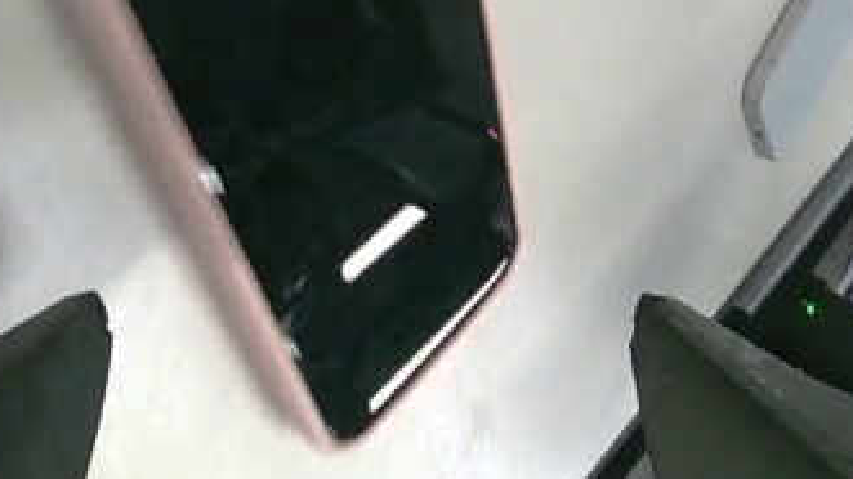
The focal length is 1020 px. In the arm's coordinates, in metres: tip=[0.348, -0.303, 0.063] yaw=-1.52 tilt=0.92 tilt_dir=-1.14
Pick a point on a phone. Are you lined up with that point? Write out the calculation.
Phone: pixel (315, 55)
Going straight down, the gripper lands at: (201, 225)
Error right in the image ≈ 0.026 m
Error up in the image ≈ 0.022 m
Image right, in the arm's axes = (cos(yaw), sin(yaw)) = (cos(-1.52), sin(-1.52)) = (0.051, -0.999)
Image up, in the arm's axes = (-sin(yaw), cos(yaw)) = (0.999, 0.051)
Move = error right × image right + error up × image up = 0.026 × (0.051, -0.999) + 0.022 × (0.999, 0.051) = (0.023, -0.025) m
Target = tip + move = (0.348, -0.303) + (0.023, -0.025) = (0.371, -0.328) m
Length of the move = √(0.023² + (-0.025)²) = 0.034 m
Lined up (within 0.02 m)? 0.034 ≥ 0.02, so no
